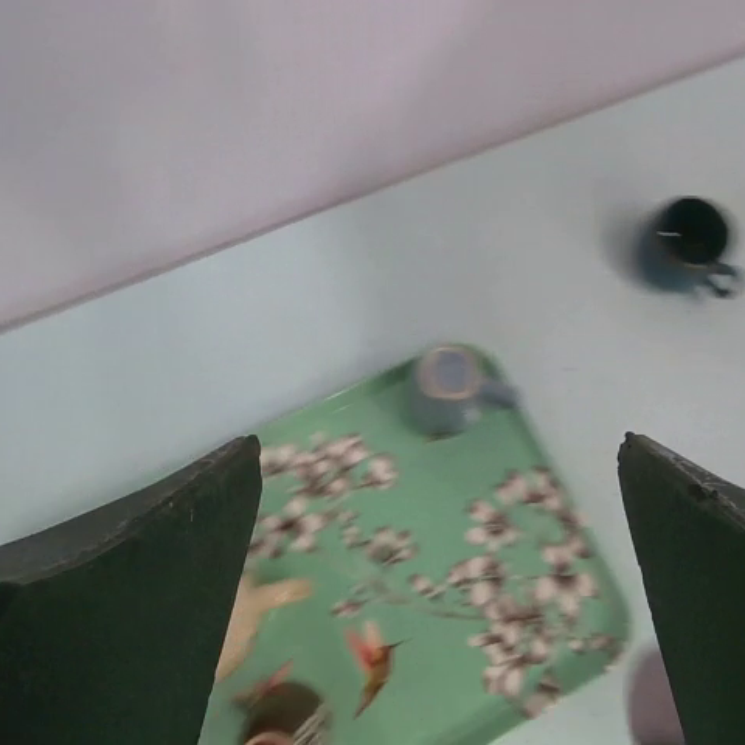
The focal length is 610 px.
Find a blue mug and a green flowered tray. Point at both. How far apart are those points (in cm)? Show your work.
Blue mug: at (685, 244), depth: about 60.6 cm
Green flowered tray: at (450, 550), depth: about 51.5 cm
Difference in the image plane: about 36.6 cm
Depth difference = 60.6 - 51.5 = 9.1 cm
Distance = sqrt(difference in the image plane^2 + depth difference^2) = sqrt(36.6^2 + 9.1^2) = 37.7 cm
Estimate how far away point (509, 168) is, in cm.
63.1
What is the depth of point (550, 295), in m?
0.59
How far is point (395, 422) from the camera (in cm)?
54.1
